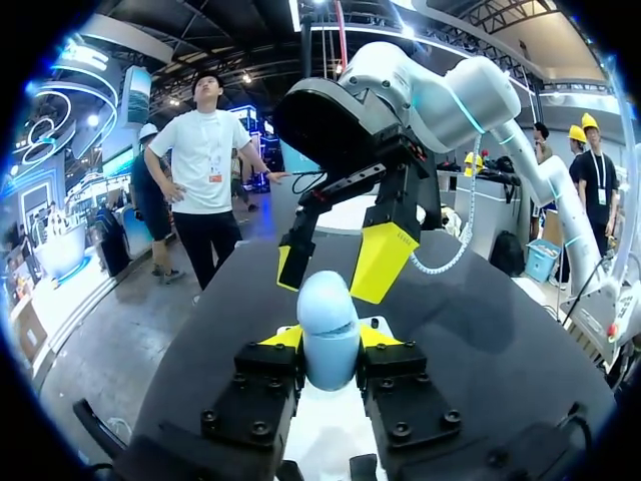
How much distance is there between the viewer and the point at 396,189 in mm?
110

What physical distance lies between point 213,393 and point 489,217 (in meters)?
2.173

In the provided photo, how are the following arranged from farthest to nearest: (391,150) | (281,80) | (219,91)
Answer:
1. (281,80)
2. (219,91)
3. (391,150)

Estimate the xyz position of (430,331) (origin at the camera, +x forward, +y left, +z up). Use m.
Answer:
(0.263, -0.145, -0.124)

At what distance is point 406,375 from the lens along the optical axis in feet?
0.222

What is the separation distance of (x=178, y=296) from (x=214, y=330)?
5.314 ft

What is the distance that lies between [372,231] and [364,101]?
0.121 metres

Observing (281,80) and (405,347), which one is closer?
(405,347)

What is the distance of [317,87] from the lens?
0.389 ft

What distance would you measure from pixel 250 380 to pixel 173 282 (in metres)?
2.176

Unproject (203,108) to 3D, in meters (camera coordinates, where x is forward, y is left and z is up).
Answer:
(0.754, 0.636, 0.687)

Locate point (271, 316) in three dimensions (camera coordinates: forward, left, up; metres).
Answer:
(0.319, 0.094, -0.115)

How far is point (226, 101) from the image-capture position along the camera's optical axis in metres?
4.536

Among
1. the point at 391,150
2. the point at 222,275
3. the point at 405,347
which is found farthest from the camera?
the point at 222,275

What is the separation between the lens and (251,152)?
1076 millimetres

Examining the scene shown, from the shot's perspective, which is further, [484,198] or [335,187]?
[484,198]

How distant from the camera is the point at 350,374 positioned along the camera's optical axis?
0.274 ft

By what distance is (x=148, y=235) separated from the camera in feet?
7.273

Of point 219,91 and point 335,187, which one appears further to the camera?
point 219,91

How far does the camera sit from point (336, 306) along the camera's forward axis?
79mm

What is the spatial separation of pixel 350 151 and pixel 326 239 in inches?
17.83

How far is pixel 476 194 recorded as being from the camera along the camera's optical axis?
1.642 m

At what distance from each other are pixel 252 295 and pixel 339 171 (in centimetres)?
29.7
